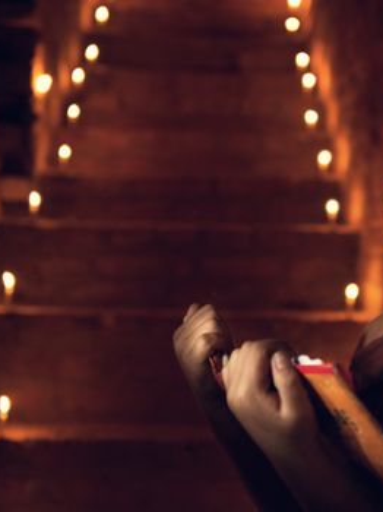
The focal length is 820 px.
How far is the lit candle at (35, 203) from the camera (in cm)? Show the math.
Edge pixels: (36, 190), (33, 214)
Real size ≈ 9.9 cm
Size in the image = sqrt((36 - 33)^2 + (214 - 190)^2) = 24 px
Distance = focal length * real size / size in the image = 820 * 9.9 / 24 = 338.2 cm
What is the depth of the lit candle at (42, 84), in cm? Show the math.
Edge pixels: (42, 72), (42, 95)
Real size ≈ 10.0 cm
Size in the image = 95 - 72 = 23 px
Distance = focal length * real size / size in the image = 820 * 10.0 / 23 = 356.5 cm
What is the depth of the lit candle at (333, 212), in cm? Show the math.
Edge pixels: (332, 198), (332, 222)
Real size ≈ 10.6 cm
Size in the image = 222 - 198 = 24 px
Distance = focal length * real size / size in the image = 820 * 10.6 / 24 = 362.2 cm
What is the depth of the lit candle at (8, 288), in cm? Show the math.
Edge pixels: (5, 270), (10, 302)
Real size ≈ 12.3 cm
Size in the image = sqrt((10 - 5)^2 + (302 - 270)^2) = 32 px
Distance = focal length * real size / size in the image = 820 * 12.3 / 32 = 315.2 cm
